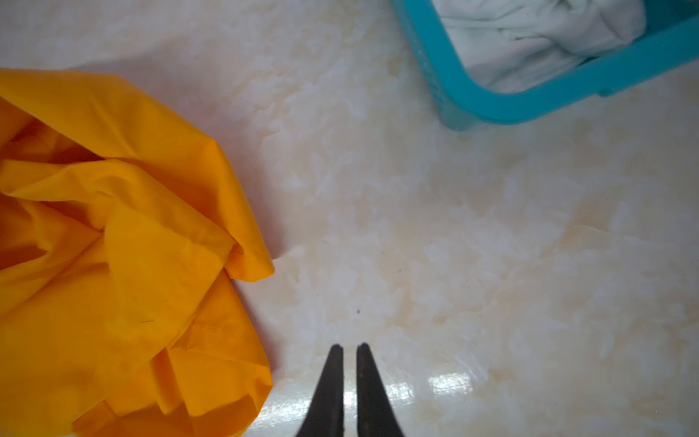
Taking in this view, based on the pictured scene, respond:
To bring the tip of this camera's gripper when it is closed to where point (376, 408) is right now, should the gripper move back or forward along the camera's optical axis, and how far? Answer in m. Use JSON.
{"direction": "back", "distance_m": 0.030}

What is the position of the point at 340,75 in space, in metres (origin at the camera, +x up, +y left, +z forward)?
(0.131, 0.007, 0.238)

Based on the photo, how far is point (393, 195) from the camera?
0.220m

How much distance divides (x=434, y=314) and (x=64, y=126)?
0.992ft

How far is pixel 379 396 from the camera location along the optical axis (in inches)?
2.66

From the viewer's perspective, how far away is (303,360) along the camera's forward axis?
21.6cm

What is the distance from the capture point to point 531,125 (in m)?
0.210

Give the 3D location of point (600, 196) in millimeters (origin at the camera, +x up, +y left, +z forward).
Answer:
(17, -205, 197)

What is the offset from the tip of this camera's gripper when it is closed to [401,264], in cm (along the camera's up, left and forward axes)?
(1.3, -4.8, 11.9)

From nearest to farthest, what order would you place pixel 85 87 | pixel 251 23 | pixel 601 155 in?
pixel 85 87, pixel 601 155, pixel 251 23

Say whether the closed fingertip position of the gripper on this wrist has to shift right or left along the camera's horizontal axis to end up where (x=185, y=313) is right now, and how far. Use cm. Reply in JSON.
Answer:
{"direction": "left", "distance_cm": 12.7}

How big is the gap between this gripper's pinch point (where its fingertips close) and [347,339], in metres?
0.128

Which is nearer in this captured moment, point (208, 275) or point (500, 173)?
point (208, 275)

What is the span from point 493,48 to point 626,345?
23.8 cm

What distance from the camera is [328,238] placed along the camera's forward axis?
0.224 meters

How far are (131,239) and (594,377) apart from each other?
36.0 centimetres

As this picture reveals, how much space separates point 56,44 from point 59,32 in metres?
0.015

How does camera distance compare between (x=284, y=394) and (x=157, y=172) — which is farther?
(x=284, y=394)

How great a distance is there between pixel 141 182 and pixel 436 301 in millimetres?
240

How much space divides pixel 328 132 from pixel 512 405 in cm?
26.3

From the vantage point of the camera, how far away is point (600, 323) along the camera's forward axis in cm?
18.9

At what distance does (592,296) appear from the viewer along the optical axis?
0.627ft

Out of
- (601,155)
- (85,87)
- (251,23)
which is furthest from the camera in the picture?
(251,23)

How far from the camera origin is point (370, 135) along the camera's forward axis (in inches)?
8.97

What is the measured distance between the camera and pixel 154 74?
268 mm

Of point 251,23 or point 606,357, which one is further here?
point 251,23

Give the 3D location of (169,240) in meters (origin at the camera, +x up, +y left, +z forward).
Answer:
(-0.015, 0.126, 0.174)
